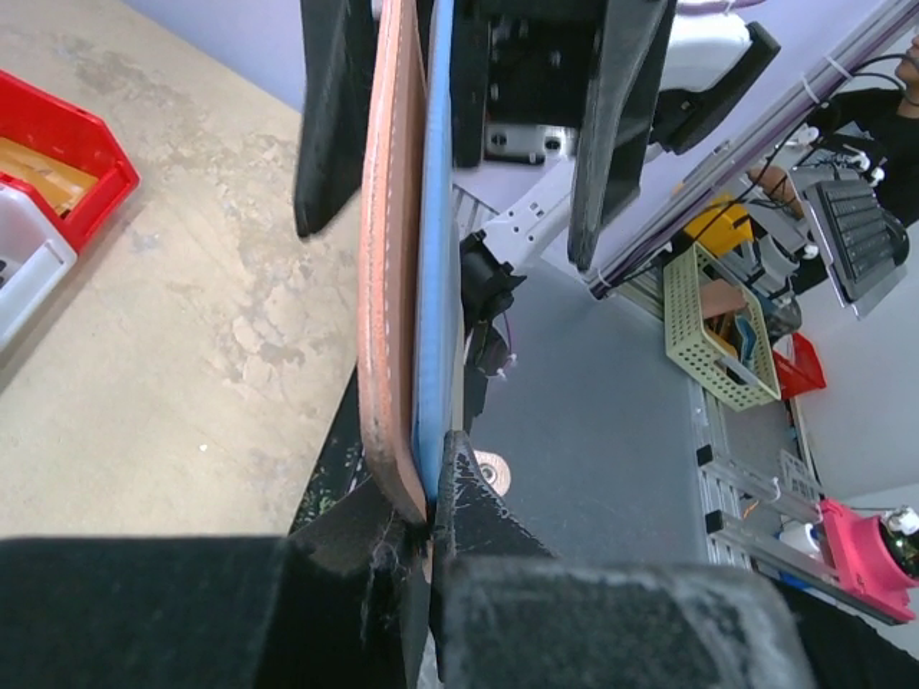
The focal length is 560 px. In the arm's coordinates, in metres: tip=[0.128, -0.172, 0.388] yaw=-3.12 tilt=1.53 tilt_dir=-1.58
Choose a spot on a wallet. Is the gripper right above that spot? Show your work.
Wallet: pixel (391, 287)
Where the gripper would land: (188, 674)
Offset right in the picture ≈ -0.038 m, after correcting for the viewing angle (in raw pixels, the point is right of the landing spot)
Offset up in the picture ≈ -0.012 m, after correcting for the viewing angle (in raw pixels, the point is above the landing spot)
Picture right, in the arm's axes = (cos(yaw), sin(yaw)) = (cos(-3.12), sin(-3.12)) = (-1.000, -0.022)
Picture up, in the arm's axes = (-sin(yaw), cos(yaw)) = (0.022, -1.000)
Move = offset right × picture right + offset up × picture up = -0.038 × (-1.000, -0.022) + (-0.012) × (0.022, -1.000) = (0.038, 0.013) m
Goal = tip + move = (0.128, -0.172) + (0.038, 0.013) = (0.166, -0.159) m
Distance to move = √(0.038² + 0.013²) = 0.040 m
Lined up (within 0.02 m)? 0.040 ≥ 0.02, so no
